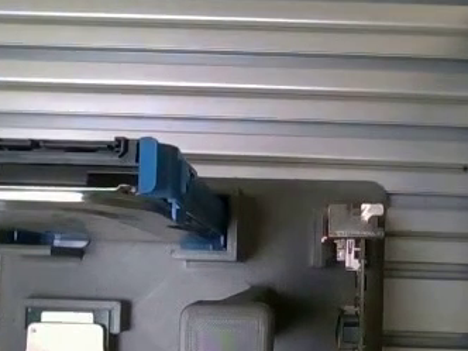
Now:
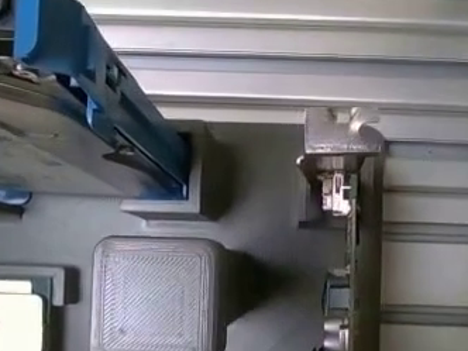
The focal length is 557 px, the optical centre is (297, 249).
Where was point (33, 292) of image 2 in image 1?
[94, 322]
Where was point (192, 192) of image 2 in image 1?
[229, 244]
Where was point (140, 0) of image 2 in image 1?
[179, 73]
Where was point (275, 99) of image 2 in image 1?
[294, 157]
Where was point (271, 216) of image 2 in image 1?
[291, 257]
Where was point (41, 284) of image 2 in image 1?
[101, 315]
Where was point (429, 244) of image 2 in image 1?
[424, 280]
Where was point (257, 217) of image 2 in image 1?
[279, 258]
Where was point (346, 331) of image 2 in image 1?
out of view
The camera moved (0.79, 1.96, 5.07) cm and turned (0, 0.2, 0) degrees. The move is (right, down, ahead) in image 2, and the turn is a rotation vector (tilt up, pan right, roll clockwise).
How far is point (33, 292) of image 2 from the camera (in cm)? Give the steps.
Same point in image 1: (94, 322)
Lens distortion: small
Corrected for the turn = (94, 322) rotated by (0, -0.2, 0) degrees = (92, 322)
Shift in x = 92 - 33 = 59 px
Pixels from centre = 92 - 297 = -205 px
Depth = (focal length * move right - pixels from centre * move ahead) / shift = (557 * 0.79 - (-205) * 5.07) / 59 = (440.03 - (-1039.35)) / 59 = 1479.38 / 59 = 25.1 cm
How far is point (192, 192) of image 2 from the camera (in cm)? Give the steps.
Same point in image 1: (229, 244)
Lens distortion: small
Corrected for the turn = (229, 244) rotated by (0, -0.2, 0) degrees = (227, 244)
Shift in y = 244 - 192 = 52 px
Pixels from centre = 244 - 249 = -5 px
Depth = (focal length * move down - pixels from centre * move ahead) / shift = (557 * 1.96 - (-5) * 5.07) / 52 = (1091.72 - (-25.35)) / 52 = 1117.07 / 52 = 21.5 cm
